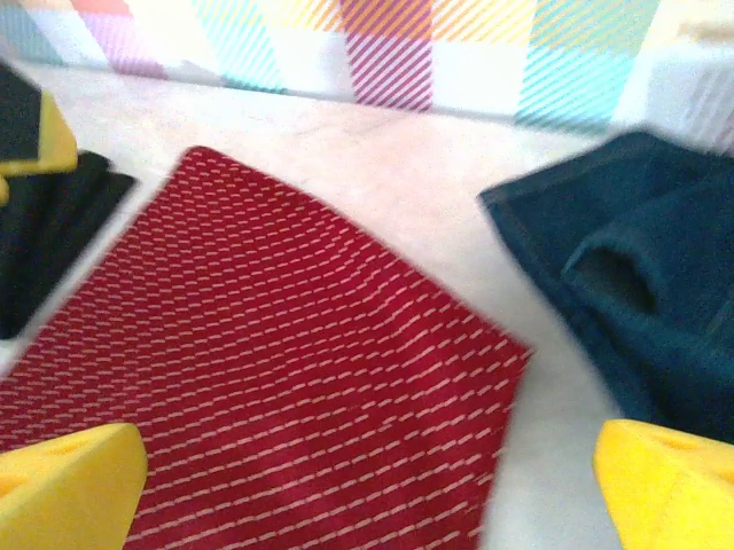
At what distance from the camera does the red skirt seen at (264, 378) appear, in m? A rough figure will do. 0.34 m
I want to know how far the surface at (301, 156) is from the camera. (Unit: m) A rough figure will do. 0.47 m
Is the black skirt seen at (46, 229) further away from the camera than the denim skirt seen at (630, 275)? Yes
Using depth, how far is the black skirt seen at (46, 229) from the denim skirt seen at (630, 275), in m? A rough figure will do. 0.50 m
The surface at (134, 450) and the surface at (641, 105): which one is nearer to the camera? The surface at (134, 450)
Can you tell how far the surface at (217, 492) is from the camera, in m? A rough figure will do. 0.30 m
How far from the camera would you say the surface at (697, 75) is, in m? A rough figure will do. 0.33 m
